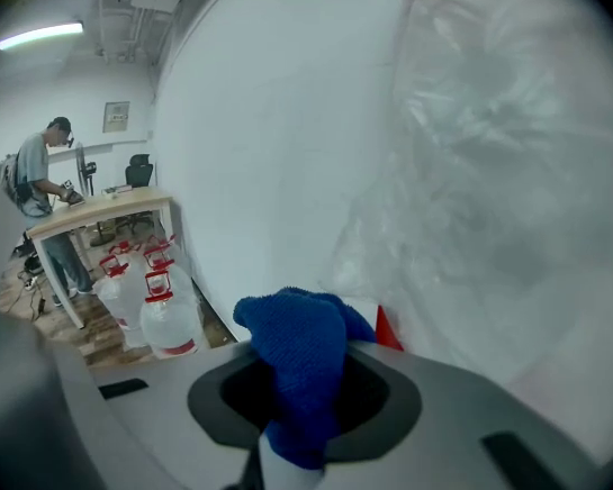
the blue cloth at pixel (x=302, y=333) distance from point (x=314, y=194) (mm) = 260
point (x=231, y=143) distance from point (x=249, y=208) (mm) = 225
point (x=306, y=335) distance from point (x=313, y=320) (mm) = 7
